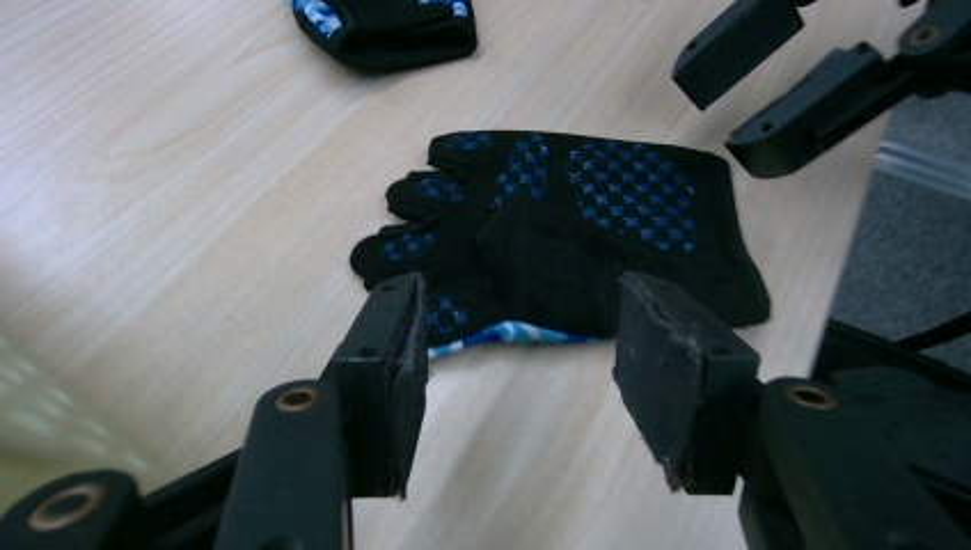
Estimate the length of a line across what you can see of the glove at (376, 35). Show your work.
True span ≈ 7.5 cm
Edges: (308, 35), (475, 35)
Apparent span = 475 − 308 = 167 px
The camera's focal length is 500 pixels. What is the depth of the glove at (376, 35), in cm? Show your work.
Distance from the camera = focal length × true span ÷ apparent span = 500 × 7.5 ÷ 167 = 22.5 cm
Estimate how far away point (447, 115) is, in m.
0.21
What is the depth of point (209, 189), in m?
0.19
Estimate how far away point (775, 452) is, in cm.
6.1
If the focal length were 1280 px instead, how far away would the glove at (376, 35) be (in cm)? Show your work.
Distance from the camera = focal length × true span ÷ apparent span = 1280 × 7.5 ÷ 167 = 57.5 cm
